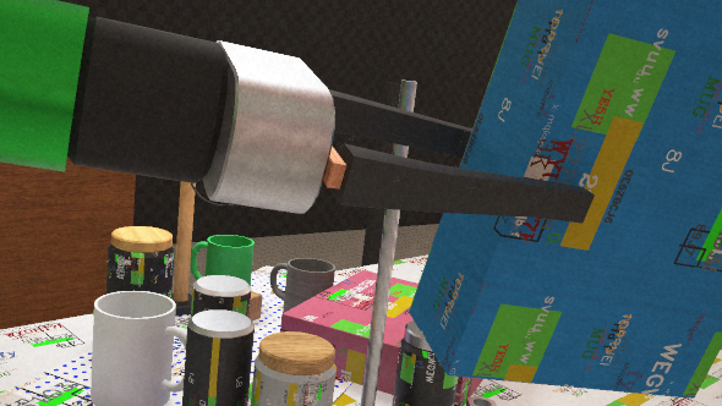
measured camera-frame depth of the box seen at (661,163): 0.349 m
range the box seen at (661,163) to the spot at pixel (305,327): 0.638 m
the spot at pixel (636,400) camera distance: 0.970 m
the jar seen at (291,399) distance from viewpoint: 0.689 m
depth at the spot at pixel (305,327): 0.927 m
